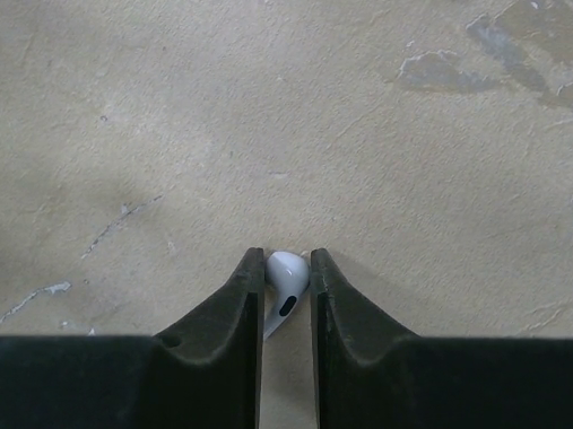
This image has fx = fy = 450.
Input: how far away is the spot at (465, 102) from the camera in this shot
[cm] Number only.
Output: 14.9
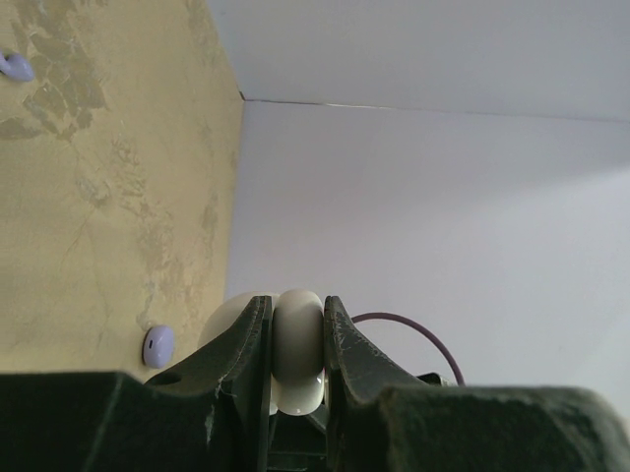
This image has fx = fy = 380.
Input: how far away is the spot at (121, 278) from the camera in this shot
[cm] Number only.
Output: 37.4
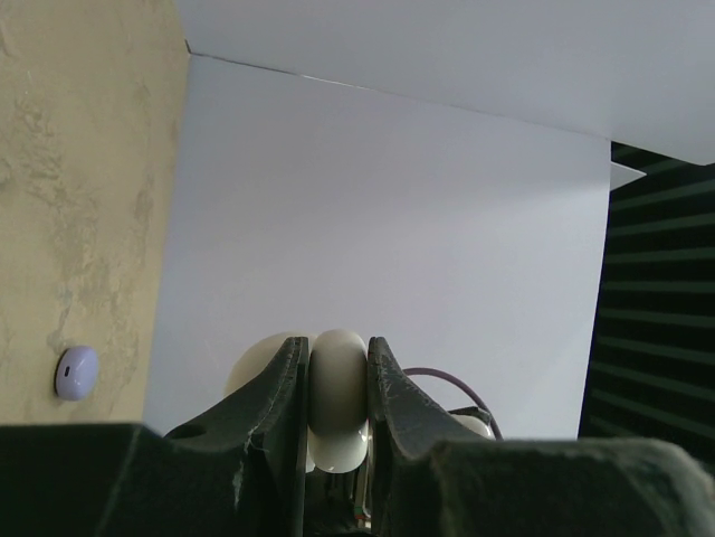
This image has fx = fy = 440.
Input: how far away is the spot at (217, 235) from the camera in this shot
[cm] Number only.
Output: 77.4
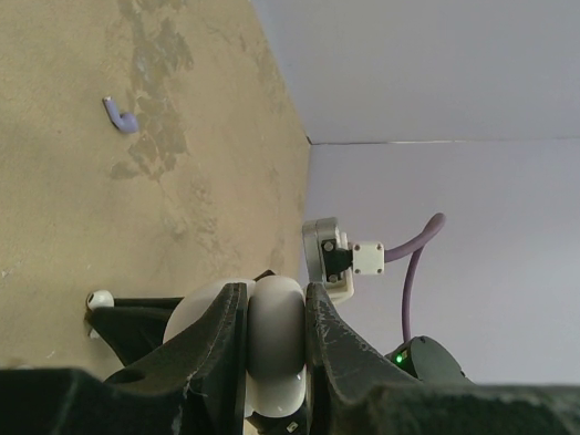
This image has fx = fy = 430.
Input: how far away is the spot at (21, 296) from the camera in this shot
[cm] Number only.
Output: 24.3
